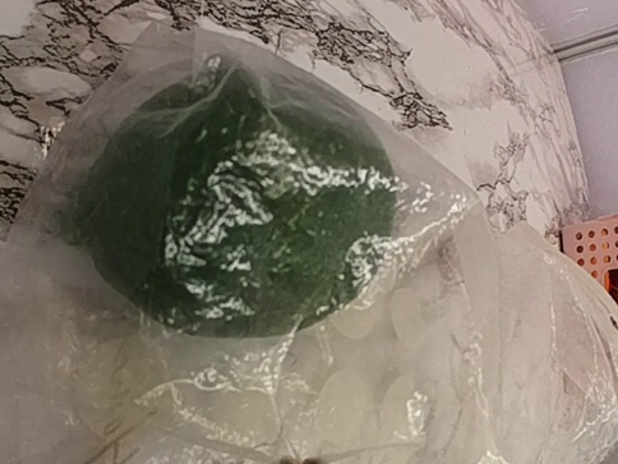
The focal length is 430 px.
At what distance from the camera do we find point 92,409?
0.322 feet

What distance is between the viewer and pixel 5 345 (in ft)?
0.283

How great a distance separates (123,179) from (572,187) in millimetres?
614

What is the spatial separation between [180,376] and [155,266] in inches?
1.37

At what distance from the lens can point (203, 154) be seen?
10.8 cm

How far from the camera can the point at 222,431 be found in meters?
0.123

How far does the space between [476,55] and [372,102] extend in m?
0.199

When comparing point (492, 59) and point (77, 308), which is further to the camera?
point (492, 59)

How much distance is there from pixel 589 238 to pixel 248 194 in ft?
1.445

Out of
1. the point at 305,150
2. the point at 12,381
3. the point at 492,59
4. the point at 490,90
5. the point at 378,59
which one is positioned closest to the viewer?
the point at 12,381

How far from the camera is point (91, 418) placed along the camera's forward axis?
0.319ft

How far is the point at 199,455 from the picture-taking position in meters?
0.117

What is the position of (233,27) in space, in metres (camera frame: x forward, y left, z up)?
(0.155, 0.029, 0.081)

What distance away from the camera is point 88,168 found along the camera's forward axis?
0.355 ft

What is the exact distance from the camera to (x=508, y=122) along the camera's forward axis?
1.197 ft

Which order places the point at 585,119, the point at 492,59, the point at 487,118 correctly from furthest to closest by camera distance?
the point at 585,119
the point at 492,59
the point at 487,118

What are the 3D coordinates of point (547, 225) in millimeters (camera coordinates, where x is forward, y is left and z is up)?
(401, -247, 9)

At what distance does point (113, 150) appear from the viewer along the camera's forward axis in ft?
0.363

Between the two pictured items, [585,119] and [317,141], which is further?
[585,119]

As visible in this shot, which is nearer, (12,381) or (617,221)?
(12,381)

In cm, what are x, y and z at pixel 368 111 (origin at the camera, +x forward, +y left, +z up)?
(20.5, -2.9, 5.9)

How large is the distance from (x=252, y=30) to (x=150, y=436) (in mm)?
153
